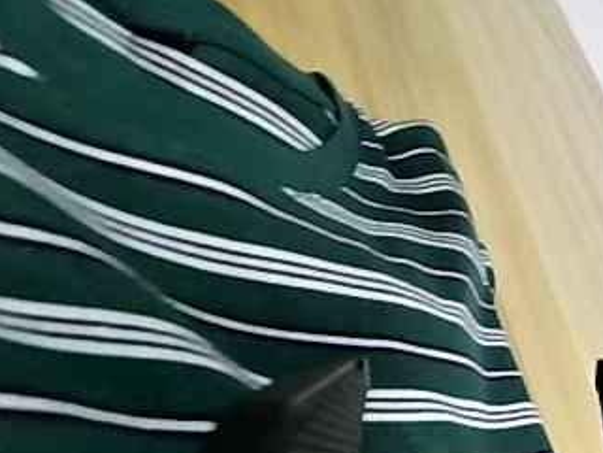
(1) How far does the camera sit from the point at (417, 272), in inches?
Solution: 9.8 in
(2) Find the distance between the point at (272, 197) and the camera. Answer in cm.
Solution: 22.2 cm
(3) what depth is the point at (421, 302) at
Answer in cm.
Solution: 23.4 cm
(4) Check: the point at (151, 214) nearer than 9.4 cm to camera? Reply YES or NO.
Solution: NO
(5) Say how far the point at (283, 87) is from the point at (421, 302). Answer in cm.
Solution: 10.5 cm
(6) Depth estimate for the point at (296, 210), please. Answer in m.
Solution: 0.226 m
